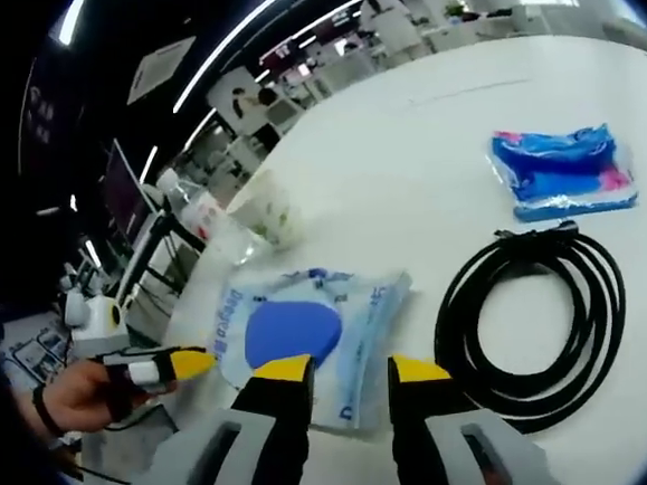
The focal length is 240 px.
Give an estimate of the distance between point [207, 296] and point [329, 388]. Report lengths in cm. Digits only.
30.5
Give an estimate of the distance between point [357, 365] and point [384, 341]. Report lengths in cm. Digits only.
2.6
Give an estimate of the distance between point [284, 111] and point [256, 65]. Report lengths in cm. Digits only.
209.3
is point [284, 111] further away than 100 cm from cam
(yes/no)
yes
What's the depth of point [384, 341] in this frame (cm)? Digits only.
14.2
